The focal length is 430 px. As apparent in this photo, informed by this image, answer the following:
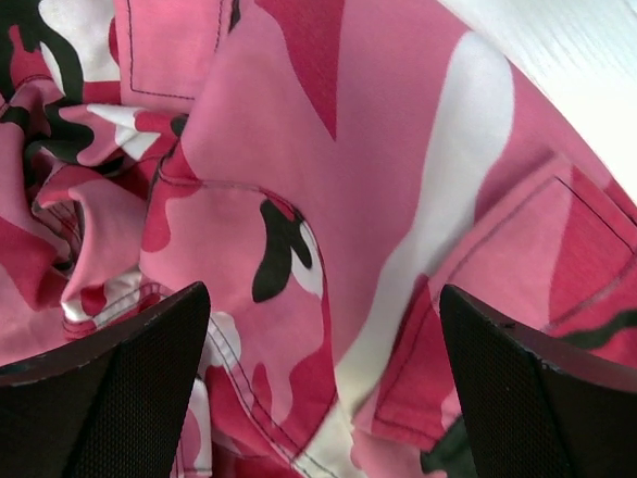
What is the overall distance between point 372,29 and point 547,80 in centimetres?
7.4

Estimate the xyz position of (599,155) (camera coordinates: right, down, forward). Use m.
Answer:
(0.112, -0.033, 0.165)

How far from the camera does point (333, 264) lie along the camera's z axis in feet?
0.544

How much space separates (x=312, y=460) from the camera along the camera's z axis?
0.187 meters

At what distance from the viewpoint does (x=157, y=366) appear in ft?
0.353

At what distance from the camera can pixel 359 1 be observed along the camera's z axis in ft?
0.507

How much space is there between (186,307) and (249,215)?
0.060 m

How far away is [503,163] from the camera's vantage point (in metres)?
0.161

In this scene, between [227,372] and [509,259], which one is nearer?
[509,259]

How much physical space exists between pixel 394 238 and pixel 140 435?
10.7 cm

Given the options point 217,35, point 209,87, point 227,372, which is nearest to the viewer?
point 209,87

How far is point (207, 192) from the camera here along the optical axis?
0.167 m

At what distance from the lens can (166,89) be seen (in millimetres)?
193

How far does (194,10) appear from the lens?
18.2 centimetres

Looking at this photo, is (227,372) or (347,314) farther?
(227,372)

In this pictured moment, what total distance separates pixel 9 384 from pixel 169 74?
0.159 meters

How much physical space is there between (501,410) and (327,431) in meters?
0.106

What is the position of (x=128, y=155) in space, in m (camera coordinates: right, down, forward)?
(-0.094, -0.041, 0.213)

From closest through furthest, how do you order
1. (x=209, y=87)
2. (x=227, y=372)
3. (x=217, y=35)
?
(x=209, y=87) → (x=217, y=35) → (x=227, y=372)

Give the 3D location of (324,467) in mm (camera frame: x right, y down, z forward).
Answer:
(3, 101, 187)

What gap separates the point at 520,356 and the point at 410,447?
0.112 meters

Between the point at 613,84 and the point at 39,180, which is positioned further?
the point at 39,180

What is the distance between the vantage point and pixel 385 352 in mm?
164
